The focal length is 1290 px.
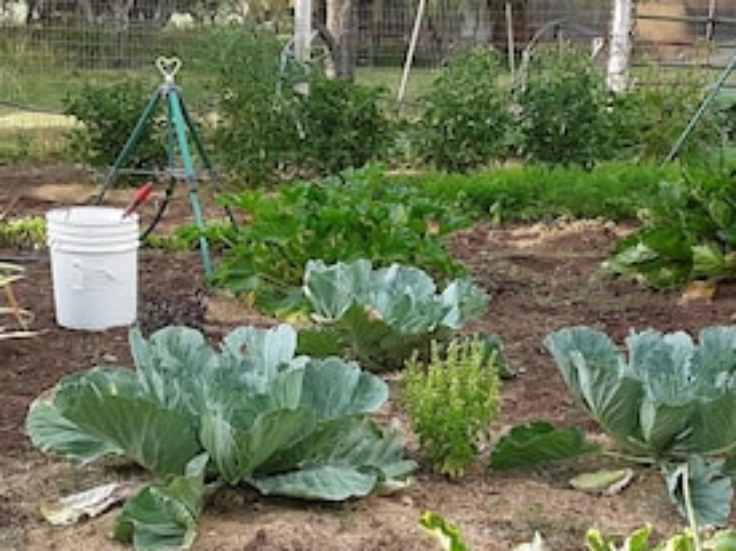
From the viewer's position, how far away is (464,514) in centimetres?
335

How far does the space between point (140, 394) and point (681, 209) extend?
3267 mm

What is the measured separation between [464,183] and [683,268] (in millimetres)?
2731

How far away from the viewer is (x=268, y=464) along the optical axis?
11.1ft

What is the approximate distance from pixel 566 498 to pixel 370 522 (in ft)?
1.84

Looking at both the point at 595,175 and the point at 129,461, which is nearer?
the point at 129,461

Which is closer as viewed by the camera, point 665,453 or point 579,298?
point 665,453

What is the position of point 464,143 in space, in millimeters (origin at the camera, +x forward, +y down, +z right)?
(9635, -963, 716)

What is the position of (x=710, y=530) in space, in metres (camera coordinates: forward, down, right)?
(3.16, 0.64, 0.86)

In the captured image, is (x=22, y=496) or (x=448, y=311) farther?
(x=448, y=311)

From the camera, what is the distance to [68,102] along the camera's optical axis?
9.71 m

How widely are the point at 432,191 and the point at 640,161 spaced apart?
8.14ft

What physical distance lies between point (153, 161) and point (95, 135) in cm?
46

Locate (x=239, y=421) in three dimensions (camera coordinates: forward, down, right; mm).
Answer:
(3294, 371, -323)

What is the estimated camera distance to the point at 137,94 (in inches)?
364

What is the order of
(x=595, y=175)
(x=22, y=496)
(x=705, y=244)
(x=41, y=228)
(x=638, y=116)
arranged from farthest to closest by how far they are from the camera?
1. (x=638, y=116)
2. (x=595, y=175)
3. (x=41, y=228)
4. (x=705, y=244)
5. (x=22, y=496)

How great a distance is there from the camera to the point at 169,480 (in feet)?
10.7

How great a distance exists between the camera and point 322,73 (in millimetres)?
9644

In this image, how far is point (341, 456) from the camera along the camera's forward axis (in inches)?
137

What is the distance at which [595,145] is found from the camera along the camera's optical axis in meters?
9.82

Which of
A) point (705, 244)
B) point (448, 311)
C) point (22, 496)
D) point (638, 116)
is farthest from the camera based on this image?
point (638, 116)

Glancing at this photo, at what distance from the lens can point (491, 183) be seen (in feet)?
27.4

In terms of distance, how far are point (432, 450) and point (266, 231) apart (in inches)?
83.9
